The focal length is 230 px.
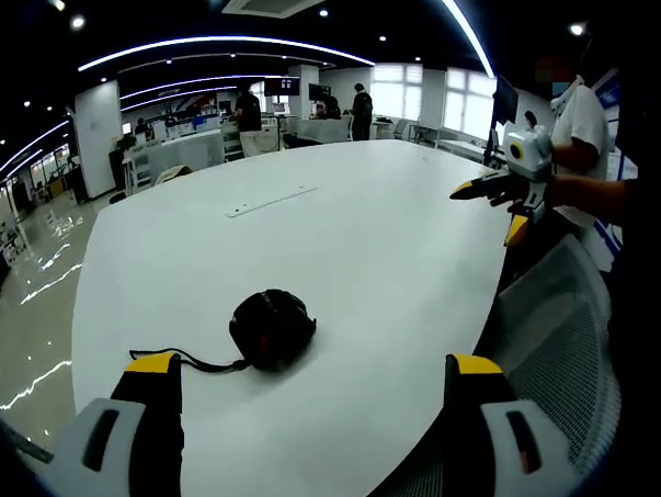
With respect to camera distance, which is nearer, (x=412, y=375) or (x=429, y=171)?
(x=412, y=375)

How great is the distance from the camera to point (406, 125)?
214.57 inches

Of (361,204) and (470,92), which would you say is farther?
(470,92)

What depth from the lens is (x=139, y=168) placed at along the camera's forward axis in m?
2.008

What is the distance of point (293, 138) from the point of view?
72.03 inches

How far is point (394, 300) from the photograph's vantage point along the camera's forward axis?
1.130 ft

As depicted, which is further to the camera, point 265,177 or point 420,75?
point 420,75

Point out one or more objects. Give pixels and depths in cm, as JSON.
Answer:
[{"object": "tape measure", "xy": [273, 328], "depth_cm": 21.2}]

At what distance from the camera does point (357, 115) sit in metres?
3.791

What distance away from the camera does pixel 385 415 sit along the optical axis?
7.84 inches

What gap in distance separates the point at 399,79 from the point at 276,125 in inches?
164.08

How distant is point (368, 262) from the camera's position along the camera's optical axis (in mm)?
419

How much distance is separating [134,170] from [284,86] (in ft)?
8.795

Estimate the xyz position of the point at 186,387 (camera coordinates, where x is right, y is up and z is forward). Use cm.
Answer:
(-16.9, -16.6, 20.0)

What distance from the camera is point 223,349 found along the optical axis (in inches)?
10.01

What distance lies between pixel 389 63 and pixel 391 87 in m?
0.811

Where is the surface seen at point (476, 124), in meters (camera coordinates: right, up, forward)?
(3.566, 3.009, 4.221)

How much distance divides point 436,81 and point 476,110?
1255mm
